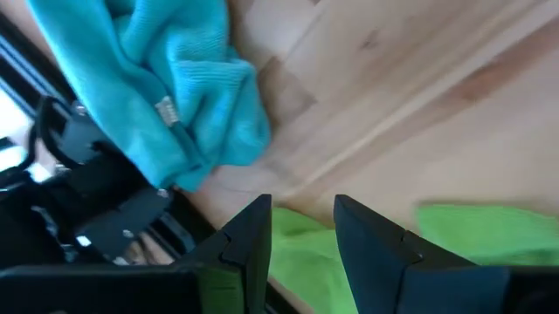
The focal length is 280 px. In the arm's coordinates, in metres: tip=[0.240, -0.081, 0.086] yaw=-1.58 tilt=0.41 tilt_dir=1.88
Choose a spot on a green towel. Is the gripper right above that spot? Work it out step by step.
Green towel: at (489, 231)
Where the gripper would land: (353, 124)
Error right in the image ≈ 0.095 m
Error up in the image ≈ -0.057 m
Image right, in the arm's axes = (cos(yaw), sin(yaw)) = (cos(-1.58), sin(-1.58)) = (-0.009, -1.000)
Image up, in the arm's axes = (-sin(yaw), cos(yaw)) = (1.000, -0.009)
Move = error right × image right + error up × image up = 0.095 × (-0.009, -1.000) + (-0.057) × (1.000, -0.009) = (-0.058, -0.094) m
Goal = tip + move = (0.240, -0.081) + (-0.058, -0.094) = (0.182, -0.175) m
Distance to move = √((-0.058)² + (-0.094)²) = 0.110 m
Lined up (within 0.02 m)? 0.110 ≥ 0.02, so no
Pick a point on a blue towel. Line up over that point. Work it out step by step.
Blue towel: at (175, 88)
Where the gripper would land: (353, 124)
Error right in the image ≈ -0.115 m
Error up in the image ≈ 0.023 m
Image right, in the arm's axes = (cos(yaw), sin(yaw)) = (cos(-1.58), sin(-1.58)) = (-0.009, -1.000)
Image up, in the arm's axes = (-sin(yaw), cos(yaw)) = (1.000, -0.009)
Move = error right × image right + error up × image up = -0.115 × (-0.009, -1.000) + 0.023 × (1.000, -0.009) = (0.024, 0.115) m
Goal = tip + move = (0.240, -0.081) + (0.024, 0.115) = (0.264, 0.034) m
Distance to move = √(0.024² + 0.115²) = 0.117 m
Lined up to begin with (within 0.02 m)? 0.117 ≥ 0.02, so no
